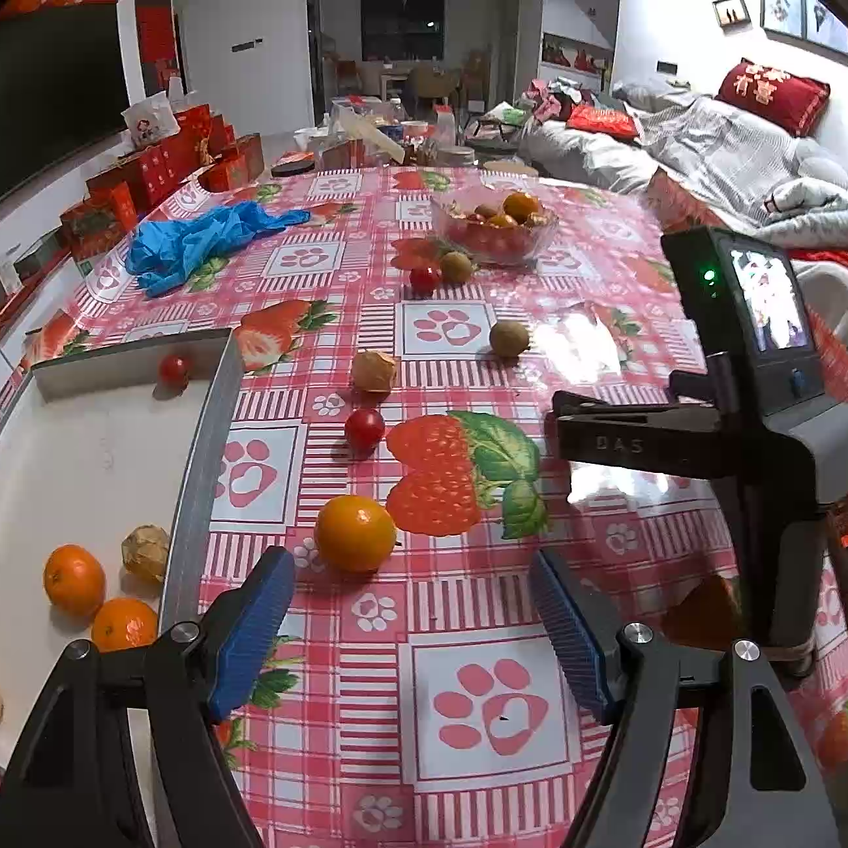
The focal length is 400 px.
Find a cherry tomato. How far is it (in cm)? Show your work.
Location: (366, 428)
Edges: (350, 444), (379, 414)
Size in the image = √((379 − 350)² + (444 − 414)²) = 42 px
Physical size ≈ 2.2 cm
Depth = focal length × physical size / size in the image = 400 × 2.2 / 42 = 21.0 cm
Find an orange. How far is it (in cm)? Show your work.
Location: (355, 528)
Edges: (316, 526), (394, 541)
Size in the image = √((394 − 316)² + (541 − 526)²) = 79 px
Physical size ≈ 3.4 cm
Depth = focal length × physical size / size in the image = 400 × 3.4 / 79 = 17.2 cm
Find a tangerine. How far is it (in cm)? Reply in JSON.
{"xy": [122, 622], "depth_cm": 12.6}
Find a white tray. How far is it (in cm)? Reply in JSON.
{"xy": [90, 457], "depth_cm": 20.9}
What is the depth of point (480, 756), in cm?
12.9
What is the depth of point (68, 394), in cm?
24.2
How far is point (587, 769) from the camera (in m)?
0.120
